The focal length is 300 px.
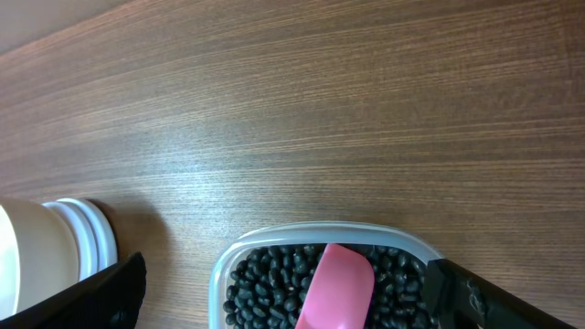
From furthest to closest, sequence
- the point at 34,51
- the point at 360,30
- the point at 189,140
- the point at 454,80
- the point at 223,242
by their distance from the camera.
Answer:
the point at 34,51
the point at 189,140
the point at 223,242
the point at 360,30
the point at 454,80

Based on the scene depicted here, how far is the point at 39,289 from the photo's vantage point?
256 mm

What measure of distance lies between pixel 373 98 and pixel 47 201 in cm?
44.2

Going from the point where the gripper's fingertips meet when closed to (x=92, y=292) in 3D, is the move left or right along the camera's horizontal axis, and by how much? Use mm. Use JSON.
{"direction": "left", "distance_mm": 46}

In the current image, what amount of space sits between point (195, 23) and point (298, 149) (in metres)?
0.197

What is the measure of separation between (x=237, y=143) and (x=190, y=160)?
0.059 meters

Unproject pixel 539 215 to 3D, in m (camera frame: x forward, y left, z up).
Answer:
(0.203, -0.173, -0.036)

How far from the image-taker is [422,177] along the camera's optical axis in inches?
9.16

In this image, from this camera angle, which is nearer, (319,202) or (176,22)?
(319,202)

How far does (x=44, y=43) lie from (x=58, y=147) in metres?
0.172

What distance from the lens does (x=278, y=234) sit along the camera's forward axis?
196 millimetres

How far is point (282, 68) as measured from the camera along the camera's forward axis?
11.36 inches

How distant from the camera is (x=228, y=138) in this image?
0.303m

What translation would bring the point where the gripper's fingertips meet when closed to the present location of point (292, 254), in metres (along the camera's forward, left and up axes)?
(0.110, -0.002, -0.028)

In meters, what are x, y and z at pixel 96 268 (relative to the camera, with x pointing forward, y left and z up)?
(0.313, 0.206, -0.111)

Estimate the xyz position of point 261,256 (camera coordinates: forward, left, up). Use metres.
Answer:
(0.210, 0.020, -0.066)

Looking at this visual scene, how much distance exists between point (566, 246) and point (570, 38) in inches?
5.67

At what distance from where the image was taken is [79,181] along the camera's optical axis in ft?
1.248

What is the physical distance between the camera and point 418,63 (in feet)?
0.798

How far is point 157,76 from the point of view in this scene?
0.349 meters

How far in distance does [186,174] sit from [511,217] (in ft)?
0.951

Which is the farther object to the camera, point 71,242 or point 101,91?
point 101,91

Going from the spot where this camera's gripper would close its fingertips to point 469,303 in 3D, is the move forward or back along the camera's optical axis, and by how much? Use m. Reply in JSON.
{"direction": "back", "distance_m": 0.020}

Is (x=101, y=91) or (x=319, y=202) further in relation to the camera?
(x=101, y=91)

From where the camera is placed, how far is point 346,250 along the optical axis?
190 millimetres

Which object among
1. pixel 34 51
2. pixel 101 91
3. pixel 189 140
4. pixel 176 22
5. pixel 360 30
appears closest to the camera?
pixel 360 30

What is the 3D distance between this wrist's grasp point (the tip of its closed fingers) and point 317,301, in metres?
0.088
